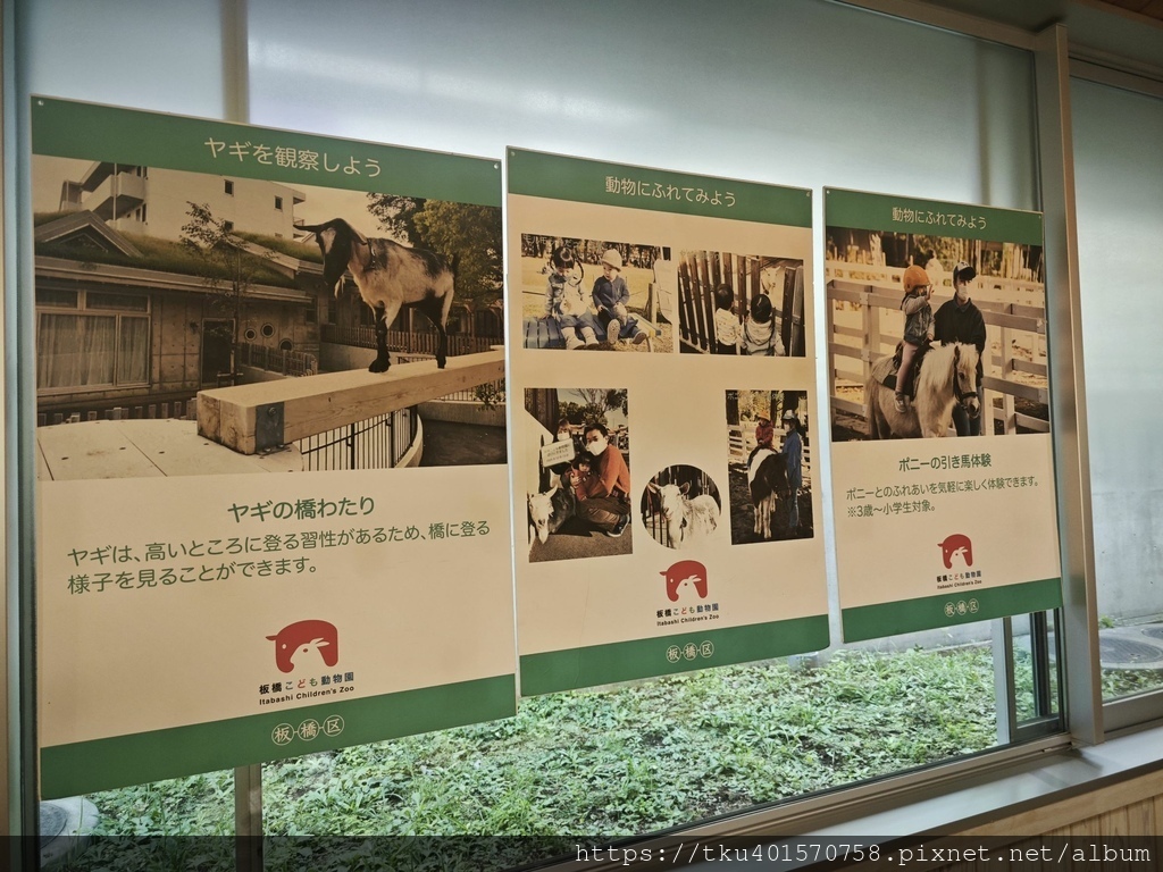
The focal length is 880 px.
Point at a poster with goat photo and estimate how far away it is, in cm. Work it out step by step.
Position in the image: (260, 446)
Endpoints: (254, 127), (267, 755)
Size in the image = √((267 - 254)² + (755 - 127)²) = 628 px
Actual size ≈ 82.0 cm
Depth = focal length · actual size / size in the image = 880 · 82.0 / 628 = 114.9 cm
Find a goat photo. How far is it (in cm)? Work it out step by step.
Position in the image: (259, 316)
Endpoints: (40, 304), (503, 329)
Size in the image = √((503 - 40)² + (329 - 304)²) = 464 px
Actual size ≈ 60.9 cm
Depth = focal length · actual size / size in the image = 880 · 60.9 / 464 = 115.5 cm
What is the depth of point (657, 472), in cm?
137.0
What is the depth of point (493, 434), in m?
1.28
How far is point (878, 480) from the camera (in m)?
1.54
